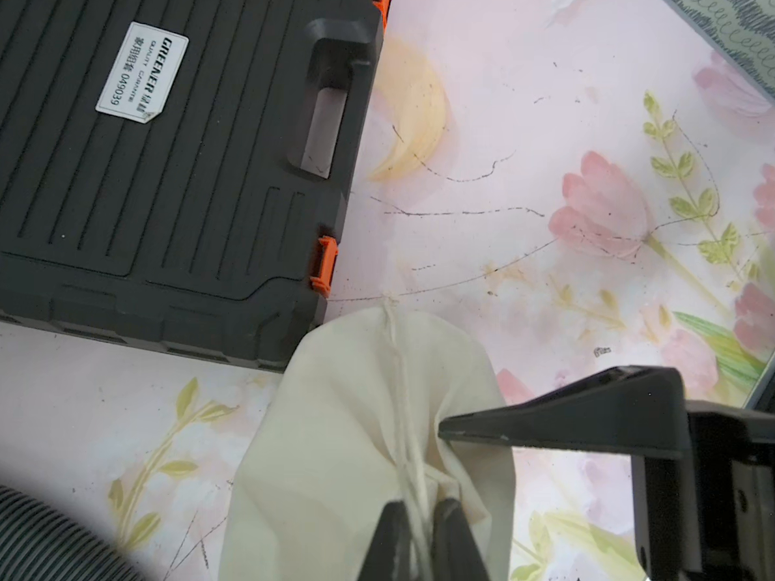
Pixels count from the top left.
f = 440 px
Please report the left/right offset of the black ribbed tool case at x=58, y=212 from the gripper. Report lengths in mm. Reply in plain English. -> Just about 229 millimetres to the left.
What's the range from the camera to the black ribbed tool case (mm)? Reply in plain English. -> It's 277 millimetres away.
